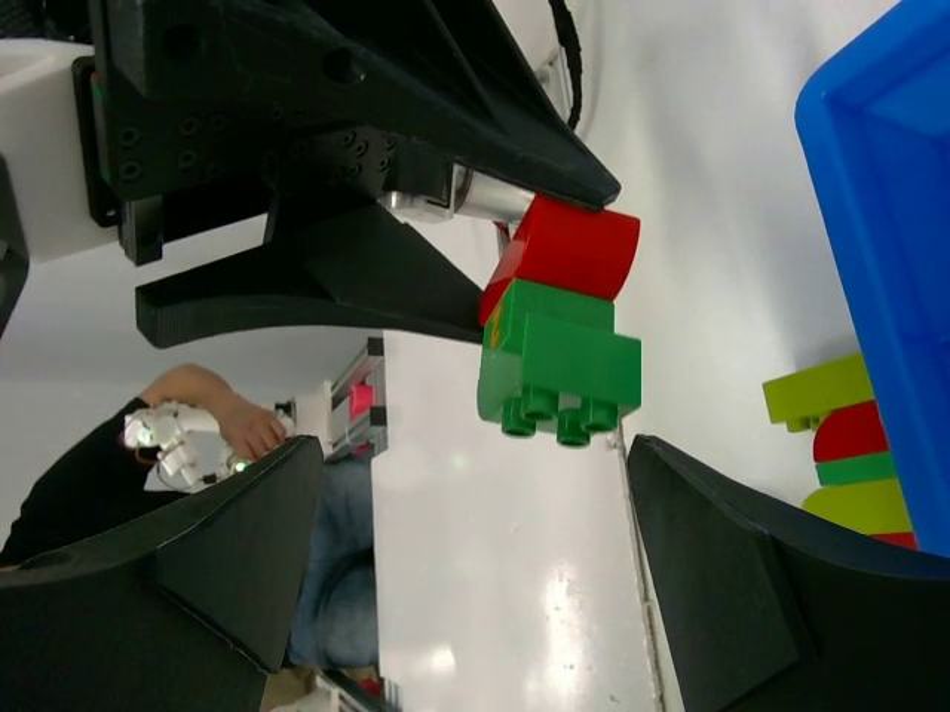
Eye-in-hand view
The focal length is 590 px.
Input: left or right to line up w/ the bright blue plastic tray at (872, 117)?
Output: right
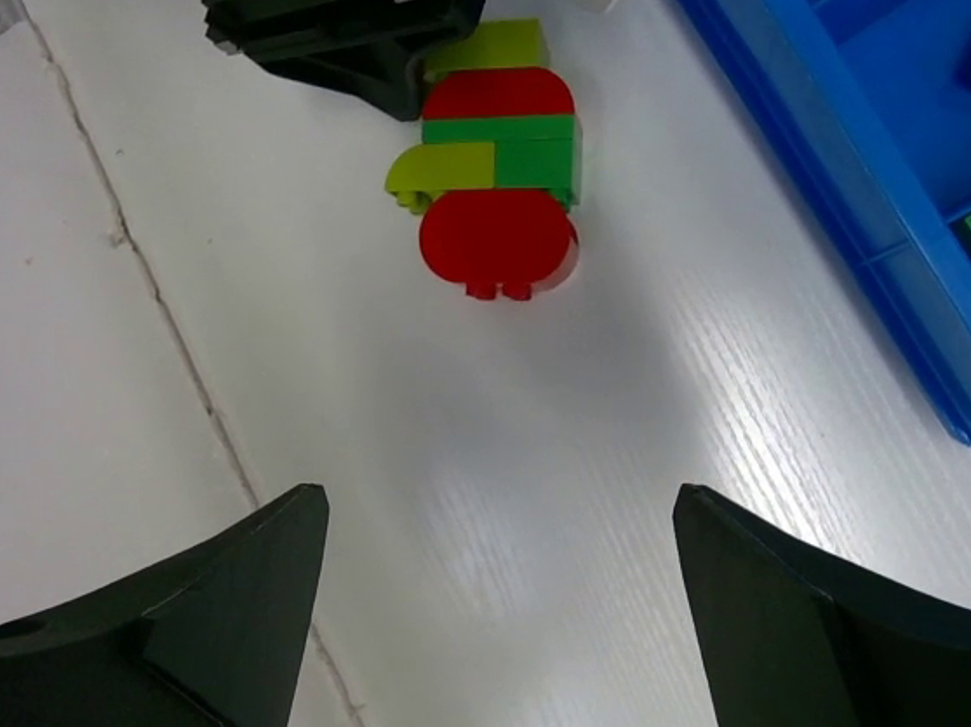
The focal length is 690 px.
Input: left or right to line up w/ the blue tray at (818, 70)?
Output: right
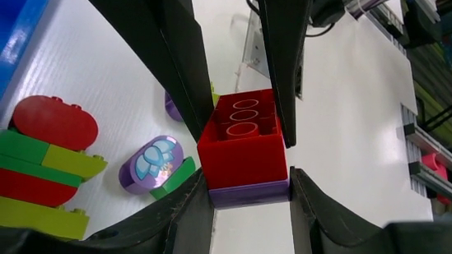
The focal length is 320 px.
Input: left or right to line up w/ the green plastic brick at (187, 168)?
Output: left
